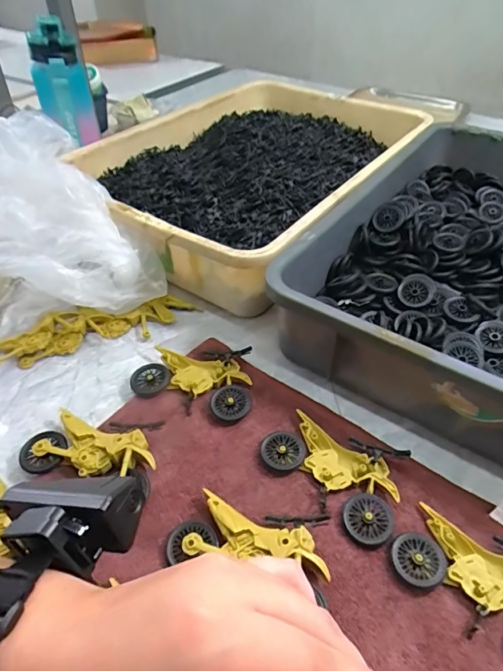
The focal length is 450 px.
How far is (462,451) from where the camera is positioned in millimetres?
390

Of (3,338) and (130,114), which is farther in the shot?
(130,114)

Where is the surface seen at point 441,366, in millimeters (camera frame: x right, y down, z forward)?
(145, 23, 342)

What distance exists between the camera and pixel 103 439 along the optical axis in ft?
1.23

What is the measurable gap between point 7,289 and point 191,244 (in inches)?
8.49

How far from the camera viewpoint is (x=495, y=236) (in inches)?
21.25

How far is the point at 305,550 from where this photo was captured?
1.016ft

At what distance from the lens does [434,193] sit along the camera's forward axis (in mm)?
664

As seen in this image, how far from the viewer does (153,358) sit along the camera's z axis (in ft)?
1.52

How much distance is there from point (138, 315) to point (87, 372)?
0.282 ft

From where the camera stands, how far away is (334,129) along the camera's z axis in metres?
0.79

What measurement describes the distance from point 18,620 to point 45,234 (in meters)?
0.39

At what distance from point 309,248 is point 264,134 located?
1.138 feet

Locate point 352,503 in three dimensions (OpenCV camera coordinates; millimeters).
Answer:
(78, 129, 343)

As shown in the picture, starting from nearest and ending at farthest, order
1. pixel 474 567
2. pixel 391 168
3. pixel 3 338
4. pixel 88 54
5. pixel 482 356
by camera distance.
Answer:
pixel 474 567 < pixel 482 356 < pixel 3 338 < pixel 391 168 < pixel 88 54

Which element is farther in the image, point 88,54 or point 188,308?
point 88,54

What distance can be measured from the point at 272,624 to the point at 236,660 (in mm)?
18

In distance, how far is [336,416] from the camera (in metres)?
0.41

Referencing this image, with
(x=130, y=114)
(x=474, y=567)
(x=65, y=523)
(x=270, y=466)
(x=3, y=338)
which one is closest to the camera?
(x=65, y=523)

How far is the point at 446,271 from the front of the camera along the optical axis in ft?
1.80

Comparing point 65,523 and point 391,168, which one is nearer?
point 65,523

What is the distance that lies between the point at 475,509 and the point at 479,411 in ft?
0.25

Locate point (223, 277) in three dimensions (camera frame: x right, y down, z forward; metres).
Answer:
(-0.030, -0.063, 0.482)
